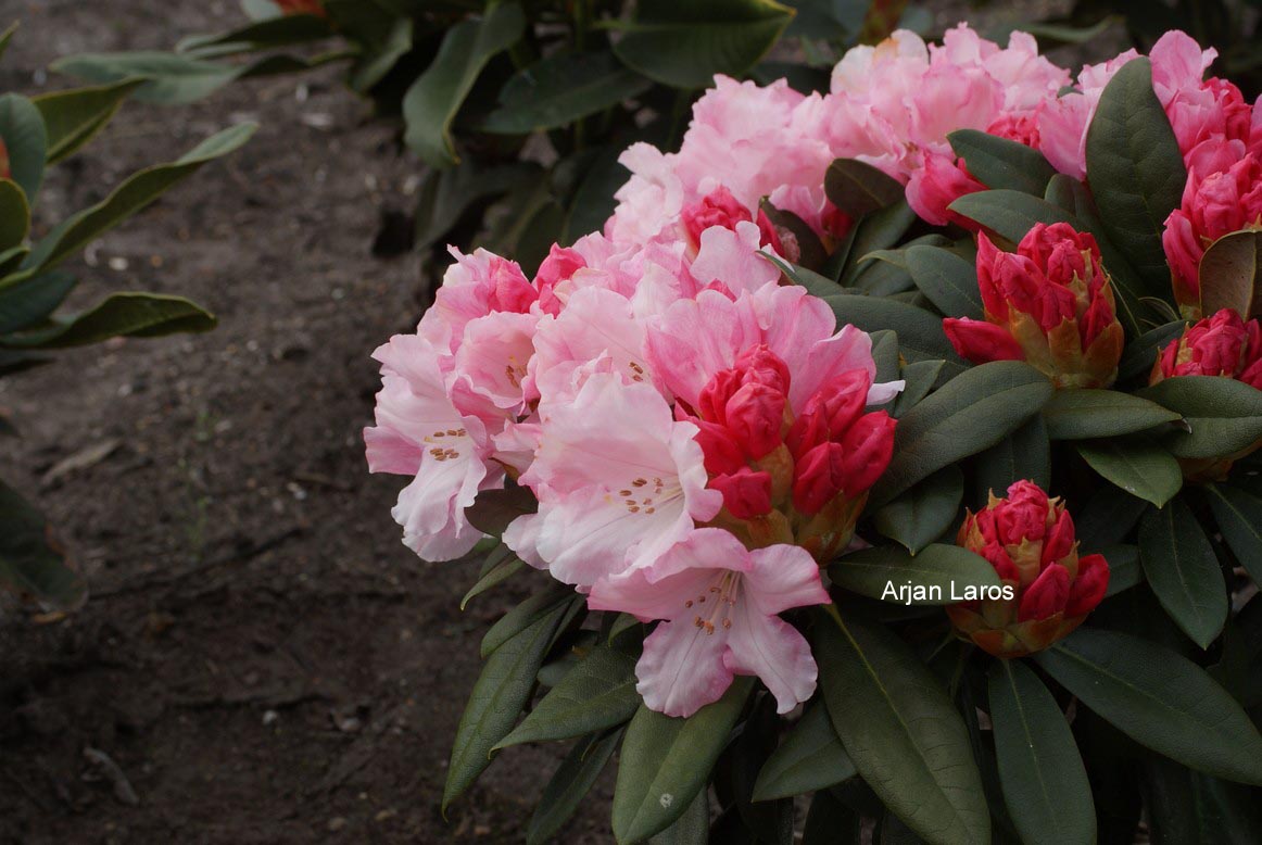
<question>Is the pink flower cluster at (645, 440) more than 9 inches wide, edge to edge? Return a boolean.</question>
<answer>false</answer>
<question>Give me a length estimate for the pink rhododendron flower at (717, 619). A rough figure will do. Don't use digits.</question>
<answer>two inches</answer>
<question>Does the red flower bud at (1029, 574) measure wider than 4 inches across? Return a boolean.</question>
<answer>false</answer>
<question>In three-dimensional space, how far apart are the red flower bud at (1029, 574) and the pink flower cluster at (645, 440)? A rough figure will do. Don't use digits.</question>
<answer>four inches</answer>
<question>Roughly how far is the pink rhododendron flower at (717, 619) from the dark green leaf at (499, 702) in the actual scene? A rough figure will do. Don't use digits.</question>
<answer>three inches</answer>
